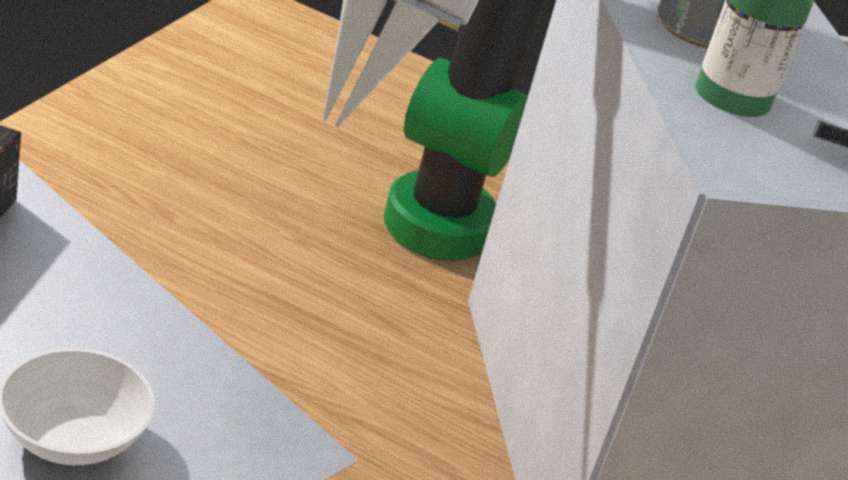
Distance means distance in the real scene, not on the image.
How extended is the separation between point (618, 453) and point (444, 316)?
13.41 inches

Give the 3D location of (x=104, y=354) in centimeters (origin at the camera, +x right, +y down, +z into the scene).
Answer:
(-23.5, 8.4, 109.5)

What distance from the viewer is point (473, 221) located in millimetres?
1346

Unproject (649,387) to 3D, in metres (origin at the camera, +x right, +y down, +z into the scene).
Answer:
(0.141, 0.093, 0.935)

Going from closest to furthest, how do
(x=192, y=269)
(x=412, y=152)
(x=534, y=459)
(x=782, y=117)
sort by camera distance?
(x=782, y=117), (x=534, y=459), (x=192, y=269), (x=412, y=152)

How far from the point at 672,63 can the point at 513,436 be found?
330 mm

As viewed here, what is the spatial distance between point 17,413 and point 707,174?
20.38 inches

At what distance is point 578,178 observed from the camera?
1.056 m

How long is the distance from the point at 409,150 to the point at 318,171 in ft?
0.365

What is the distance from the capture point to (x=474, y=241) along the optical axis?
134.2 centimetres

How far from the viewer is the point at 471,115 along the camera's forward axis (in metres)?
1.276

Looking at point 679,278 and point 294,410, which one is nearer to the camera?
point 679,278

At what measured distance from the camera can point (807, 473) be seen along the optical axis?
100.5 centimetres

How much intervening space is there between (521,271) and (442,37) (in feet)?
6.755

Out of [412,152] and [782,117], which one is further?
[412,152]

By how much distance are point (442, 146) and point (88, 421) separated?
1.309ft

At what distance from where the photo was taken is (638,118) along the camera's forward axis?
0.955 metres

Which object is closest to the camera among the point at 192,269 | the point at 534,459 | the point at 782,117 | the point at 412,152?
the point at 782,117

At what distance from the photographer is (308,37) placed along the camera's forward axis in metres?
1.633

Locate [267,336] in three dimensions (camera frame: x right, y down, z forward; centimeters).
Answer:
(-12.7, 7.8, 121.0)

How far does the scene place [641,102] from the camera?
0.952m

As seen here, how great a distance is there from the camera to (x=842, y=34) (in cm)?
363.9

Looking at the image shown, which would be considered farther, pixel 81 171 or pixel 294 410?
pixel 81 171
